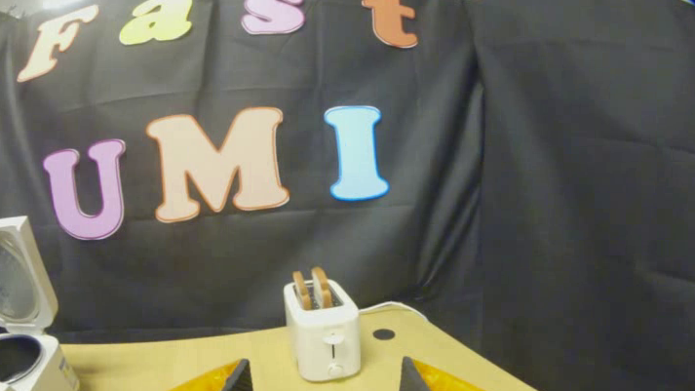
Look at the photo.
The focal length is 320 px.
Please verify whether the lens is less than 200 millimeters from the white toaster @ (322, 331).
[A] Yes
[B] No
[B]
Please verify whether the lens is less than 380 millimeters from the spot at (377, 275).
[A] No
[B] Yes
[A]
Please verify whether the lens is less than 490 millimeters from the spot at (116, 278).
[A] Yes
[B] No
[B]
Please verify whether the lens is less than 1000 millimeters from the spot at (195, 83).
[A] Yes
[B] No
[A]
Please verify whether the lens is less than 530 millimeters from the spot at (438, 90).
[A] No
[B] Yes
[A]
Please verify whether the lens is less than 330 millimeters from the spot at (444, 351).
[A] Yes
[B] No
[B]
